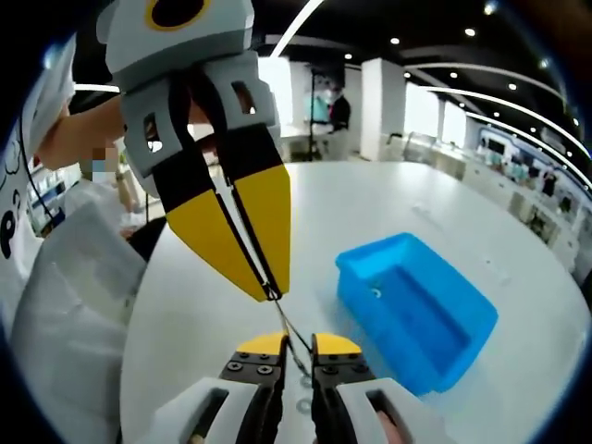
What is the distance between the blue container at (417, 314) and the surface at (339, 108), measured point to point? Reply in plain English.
Close to 222.4 centimetres.
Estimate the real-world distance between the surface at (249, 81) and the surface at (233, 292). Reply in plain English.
Looks like 23.3 centimetres.
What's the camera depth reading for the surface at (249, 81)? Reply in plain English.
It's roughly 6.8 centimetres from the lens.
